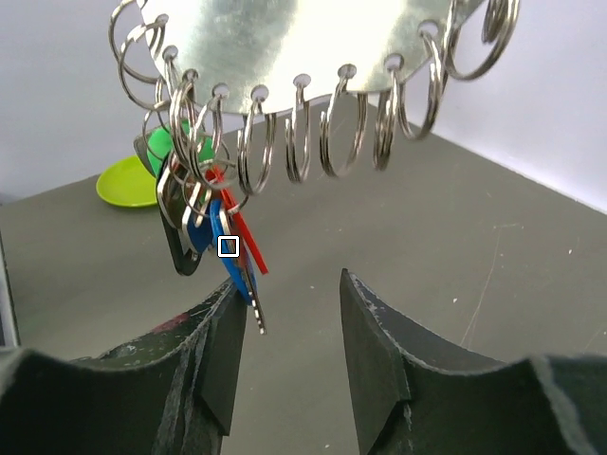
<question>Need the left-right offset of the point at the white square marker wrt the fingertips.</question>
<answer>Probably 1.9 centimeters left.</answer>
